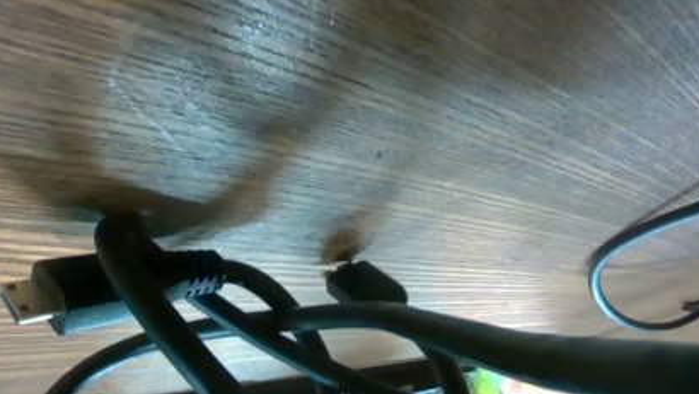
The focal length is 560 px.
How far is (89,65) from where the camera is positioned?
0.07m

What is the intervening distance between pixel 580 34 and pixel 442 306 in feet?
0.69

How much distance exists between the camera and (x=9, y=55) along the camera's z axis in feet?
0.20

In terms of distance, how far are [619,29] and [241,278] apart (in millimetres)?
85

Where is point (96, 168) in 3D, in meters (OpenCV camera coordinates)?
(-0.042, -0.005, 0.088)

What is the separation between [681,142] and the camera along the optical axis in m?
0.16

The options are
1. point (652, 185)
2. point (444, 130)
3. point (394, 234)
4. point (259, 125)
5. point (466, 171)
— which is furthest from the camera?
point (652, 185)

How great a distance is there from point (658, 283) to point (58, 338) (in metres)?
0.40

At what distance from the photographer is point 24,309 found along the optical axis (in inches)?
3.67

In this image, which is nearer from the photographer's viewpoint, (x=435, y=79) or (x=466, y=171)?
(x=435, y=79)

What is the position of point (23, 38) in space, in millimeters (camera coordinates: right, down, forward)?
(-37, -18, 60)

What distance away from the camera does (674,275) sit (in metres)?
0.39

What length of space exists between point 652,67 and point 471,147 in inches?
1.39

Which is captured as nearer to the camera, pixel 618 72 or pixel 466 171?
pixel 618 72

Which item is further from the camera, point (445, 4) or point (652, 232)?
point (652, 232)

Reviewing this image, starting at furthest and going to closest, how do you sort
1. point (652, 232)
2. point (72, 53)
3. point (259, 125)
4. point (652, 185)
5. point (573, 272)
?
point (573, 272)
point (652, 232)
point (652, 185)
point (259, 125)
point (72, 53)

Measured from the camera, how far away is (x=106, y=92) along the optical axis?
0.238 feet

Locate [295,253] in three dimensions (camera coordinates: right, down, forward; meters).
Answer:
(-0.015, 0.016, 0.153)

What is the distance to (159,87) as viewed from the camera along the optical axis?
0.07 m

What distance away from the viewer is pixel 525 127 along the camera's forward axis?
12.2cm

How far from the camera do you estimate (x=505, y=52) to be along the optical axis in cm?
9.3

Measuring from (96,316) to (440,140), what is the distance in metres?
0.08

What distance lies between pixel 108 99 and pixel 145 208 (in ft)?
0.12
